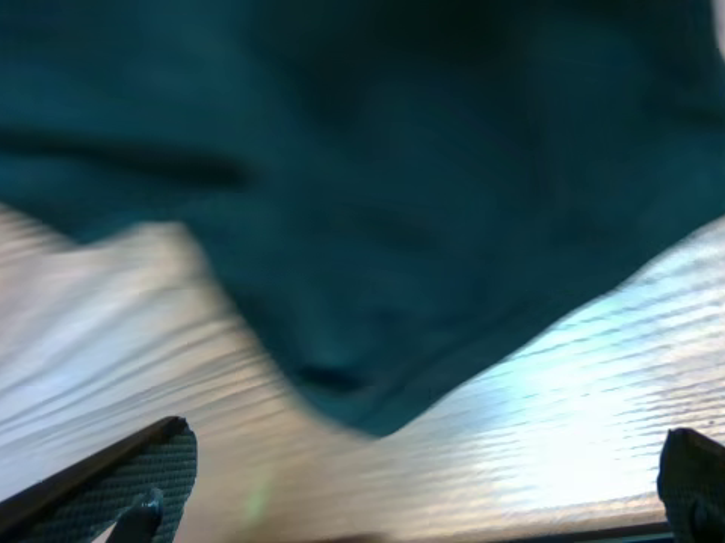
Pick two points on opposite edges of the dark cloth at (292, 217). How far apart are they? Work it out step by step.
Actual span ≈ 20.4 cm
Edge pixels: (38, 217), (716, 217)
Span in the image = 716 − 38 = 678 px
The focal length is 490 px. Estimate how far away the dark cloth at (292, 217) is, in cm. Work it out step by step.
Depth = focal length × actual span ÷ span in the image = 490 × 20.4 ÷ 678 = 14.7 cm
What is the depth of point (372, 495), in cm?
22.9
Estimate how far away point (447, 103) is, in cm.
12.5
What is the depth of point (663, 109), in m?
0.122
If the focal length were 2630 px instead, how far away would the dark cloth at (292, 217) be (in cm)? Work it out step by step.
Depth = focal length × actual span ÷ span in the image = 2630 × 20.4 ÷ 678 = 79.1 cm
